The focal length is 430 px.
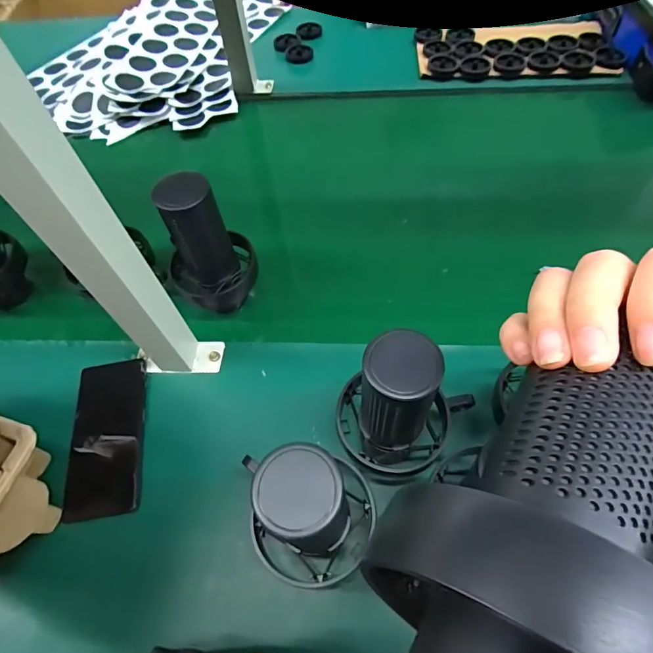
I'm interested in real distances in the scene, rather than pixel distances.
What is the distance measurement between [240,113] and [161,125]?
0.442ft

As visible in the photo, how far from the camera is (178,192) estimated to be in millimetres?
399

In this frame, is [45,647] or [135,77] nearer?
[45,647]

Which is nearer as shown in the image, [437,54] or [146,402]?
[146,402]

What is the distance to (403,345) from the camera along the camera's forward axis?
296mm

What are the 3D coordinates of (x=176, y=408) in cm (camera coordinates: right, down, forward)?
(-16.3, 8.9, 46.0)

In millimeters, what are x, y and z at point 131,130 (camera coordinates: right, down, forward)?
(-336, -338, 733)

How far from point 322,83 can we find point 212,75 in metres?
0.199

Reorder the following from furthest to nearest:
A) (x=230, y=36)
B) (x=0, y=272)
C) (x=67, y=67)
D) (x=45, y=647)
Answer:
(x=67, y=67)
(x=230, y=36)
(x=0, y=272)
(x=45, y=647)

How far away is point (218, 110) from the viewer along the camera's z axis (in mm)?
724

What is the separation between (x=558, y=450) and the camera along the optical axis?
0.436ft

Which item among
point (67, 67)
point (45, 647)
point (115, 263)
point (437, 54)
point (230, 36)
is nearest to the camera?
point (115, 263)

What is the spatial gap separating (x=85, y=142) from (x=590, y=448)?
839 millimetres

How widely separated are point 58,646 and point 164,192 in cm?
41.5

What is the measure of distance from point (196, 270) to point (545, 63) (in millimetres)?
680

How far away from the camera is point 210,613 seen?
371 millimetres

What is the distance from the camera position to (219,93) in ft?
2.406

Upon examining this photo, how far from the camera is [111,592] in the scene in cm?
39.1

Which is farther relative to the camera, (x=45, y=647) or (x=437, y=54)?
(x=437, y=54)

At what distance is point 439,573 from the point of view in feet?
0.372

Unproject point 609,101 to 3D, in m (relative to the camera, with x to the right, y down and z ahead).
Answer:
(0.505, -0.402, 0.759)

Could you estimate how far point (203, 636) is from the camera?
365mm

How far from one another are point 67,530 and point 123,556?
0.198ft
